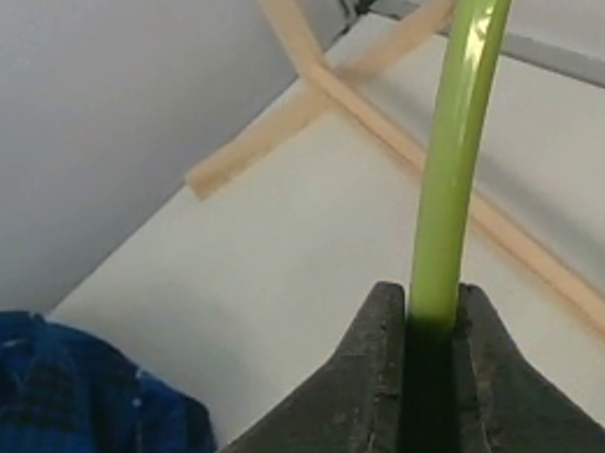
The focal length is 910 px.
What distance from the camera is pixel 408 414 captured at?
0.398 ft

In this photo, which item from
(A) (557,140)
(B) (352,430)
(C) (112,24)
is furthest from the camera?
(C) (112,24)

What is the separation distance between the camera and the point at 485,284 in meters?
0.585

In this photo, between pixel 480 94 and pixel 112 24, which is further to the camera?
pixel 112 24

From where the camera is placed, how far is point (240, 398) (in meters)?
0.608

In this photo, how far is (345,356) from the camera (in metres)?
0.110

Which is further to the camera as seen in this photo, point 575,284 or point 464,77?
point 575,284

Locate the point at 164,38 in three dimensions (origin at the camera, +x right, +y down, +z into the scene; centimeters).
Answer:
(-11.4, -16.0, 78.9)

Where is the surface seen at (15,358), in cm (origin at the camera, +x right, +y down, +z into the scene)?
(-17.0, 7.9, 58.0)

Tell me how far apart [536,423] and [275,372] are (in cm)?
52.8

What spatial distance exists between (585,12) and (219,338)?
356 mm

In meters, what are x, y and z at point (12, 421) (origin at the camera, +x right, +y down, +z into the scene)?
(-0.151, 0.103, 0.513)

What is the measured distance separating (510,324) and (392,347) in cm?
46.2

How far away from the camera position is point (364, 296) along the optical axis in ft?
2.035

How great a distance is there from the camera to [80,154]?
30.95 inches

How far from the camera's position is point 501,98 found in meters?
0.690

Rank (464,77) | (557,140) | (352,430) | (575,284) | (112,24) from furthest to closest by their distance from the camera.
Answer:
(112,24), (557,140), (575,284), (464,77), (352,430)

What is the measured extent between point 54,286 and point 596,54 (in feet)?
1.625

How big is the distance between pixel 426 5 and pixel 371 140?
0.137 m

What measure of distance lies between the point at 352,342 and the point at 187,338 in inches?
22.02

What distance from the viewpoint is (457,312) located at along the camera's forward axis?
0.125 m

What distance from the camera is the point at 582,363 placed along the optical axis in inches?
20.24
